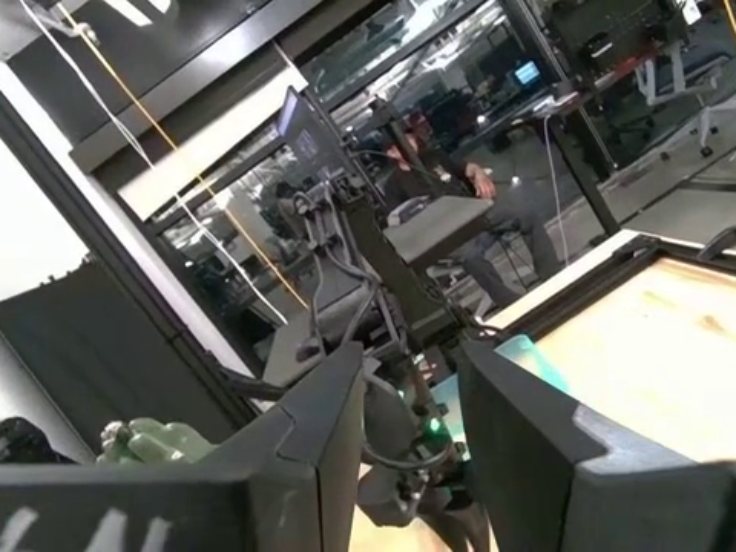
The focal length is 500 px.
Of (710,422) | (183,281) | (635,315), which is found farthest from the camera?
(183,281)

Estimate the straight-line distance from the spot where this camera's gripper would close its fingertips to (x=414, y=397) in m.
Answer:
0.326

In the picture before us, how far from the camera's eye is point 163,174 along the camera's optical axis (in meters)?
3.637

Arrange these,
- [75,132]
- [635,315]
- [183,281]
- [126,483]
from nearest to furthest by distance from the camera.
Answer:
1. [126,483]
2. [635,315]
3. [75,132]
4. [183,281]

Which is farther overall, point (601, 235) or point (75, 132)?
point (75, 132)

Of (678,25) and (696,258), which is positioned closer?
(696,258)

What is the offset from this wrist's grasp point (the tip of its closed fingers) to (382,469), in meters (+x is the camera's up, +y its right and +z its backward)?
(-0.137, 0.001, -0.288)

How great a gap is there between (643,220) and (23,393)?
3.962 meters

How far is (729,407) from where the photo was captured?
0.493 metres

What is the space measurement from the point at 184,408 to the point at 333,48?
2687 mm

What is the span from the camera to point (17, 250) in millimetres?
3472

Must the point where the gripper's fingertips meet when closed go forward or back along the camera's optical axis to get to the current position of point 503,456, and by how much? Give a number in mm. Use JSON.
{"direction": "back", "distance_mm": 29}

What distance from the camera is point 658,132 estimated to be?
141.13 inches

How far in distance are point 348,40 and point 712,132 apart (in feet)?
8.725

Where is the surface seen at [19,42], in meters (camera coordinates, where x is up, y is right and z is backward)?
(1.578, -2.355, -3.331)

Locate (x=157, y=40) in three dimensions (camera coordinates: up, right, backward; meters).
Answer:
(1.630, -1.459, -3.424)

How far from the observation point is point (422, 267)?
4.149ft

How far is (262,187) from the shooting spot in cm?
368.1

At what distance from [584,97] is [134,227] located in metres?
3.202

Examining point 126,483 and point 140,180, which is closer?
point 126,483

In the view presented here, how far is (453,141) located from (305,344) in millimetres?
2702

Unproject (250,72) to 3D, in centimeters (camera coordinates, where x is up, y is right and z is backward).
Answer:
(143.6, -82.8, -350.6)

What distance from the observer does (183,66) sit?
347.1 cm

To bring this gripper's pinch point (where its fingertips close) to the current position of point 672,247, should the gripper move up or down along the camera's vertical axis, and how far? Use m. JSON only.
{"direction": "up", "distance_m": 0.064}

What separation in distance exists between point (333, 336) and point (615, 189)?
12.333 ft

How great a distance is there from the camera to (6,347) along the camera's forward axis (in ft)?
9.647

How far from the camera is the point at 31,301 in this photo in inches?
121.84
